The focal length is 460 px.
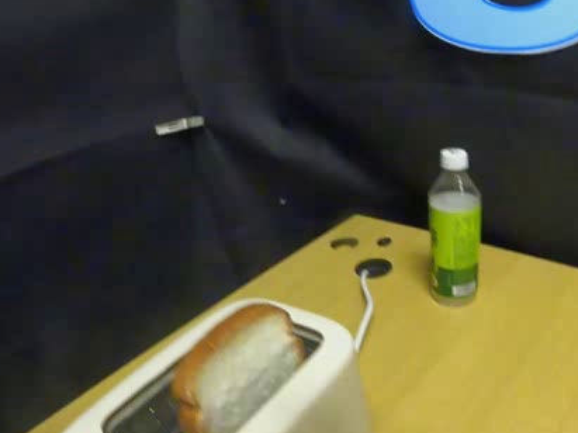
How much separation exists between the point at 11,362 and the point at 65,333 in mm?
134

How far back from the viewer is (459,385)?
41.0cm

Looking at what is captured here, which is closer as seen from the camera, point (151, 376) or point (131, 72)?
point (151, 376)

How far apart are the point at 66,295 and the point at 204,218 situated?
36.0cm

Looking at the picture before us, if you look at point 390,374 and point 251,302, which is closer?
point 251,302

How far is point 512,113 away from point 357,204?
37.5 centimetres

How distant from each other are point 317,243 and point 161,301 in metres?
0.401

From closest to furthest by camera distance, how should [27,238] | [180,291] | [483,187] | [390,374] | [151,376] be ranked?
[151,376]
[390,374]
[483,187]
[27,238]
[180,291]

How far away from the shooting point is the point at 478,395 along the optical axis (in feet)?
1.278

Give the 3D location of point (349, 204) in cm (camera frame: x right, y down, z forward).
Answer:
(11.8, -2.8, 90.7)

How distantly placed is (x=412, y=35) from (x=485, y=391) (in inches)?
23.55

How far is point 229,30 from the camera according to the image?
35.16 inches

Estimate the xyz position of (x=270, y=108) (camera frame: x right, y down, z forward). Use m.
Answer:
(-0.045, -0.255, 0.935)

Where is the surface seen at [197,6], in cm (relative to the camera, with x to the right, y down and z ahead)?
(-22.0, -52.1, 88.7)

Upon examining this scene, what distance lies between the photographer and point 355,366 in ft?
0.917

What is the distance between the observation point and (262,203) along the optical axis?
3.375ft

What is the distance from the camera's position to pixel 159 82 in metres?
0.908

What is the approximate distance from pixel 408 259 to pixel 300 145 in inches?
14.84

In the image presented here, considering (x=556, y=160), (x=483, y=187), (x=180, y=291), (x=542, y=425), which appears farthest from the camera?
(x=180, y=291)

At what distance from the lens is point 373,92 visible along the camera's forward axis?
760mm

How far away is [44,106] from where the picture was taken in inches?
29.45

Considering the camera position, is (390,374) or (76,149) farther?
(76,149)

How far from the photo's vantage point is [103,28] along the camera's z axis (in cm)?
79.4
